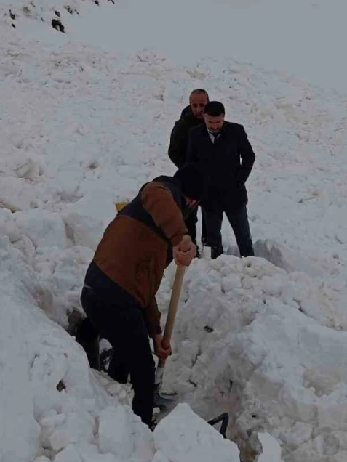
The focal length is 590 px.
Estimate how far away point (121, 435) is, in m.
3.033
